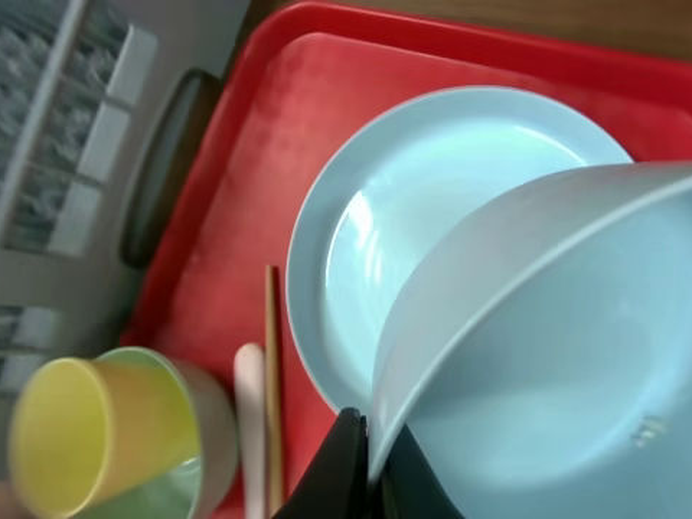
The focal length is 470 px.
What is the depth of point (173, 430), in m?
0.238
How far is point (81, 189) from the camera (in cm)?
29.0
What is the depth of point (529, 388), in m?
0.133
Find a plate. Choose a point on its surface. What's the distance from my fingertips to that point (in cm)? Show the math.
Where the fingertips would meet: at (367, 430), depth ≈ 9.5 cm
Plate: at (464, 143), depth ≈ 24.7 cm
Ahead = object depth - fingertip depth = 24.7 - 9.5 = 15.2 cm
Right of the fingertips ≈ 5.1 cm
Down from the fingertips ≈ -9.6 cm
Straight-line distance = sqrt(ahead^2 + right^2 + down^2) = sqrt(15.2^2 + 5.1^2 + (-9.6)^2) = 18.7 cm
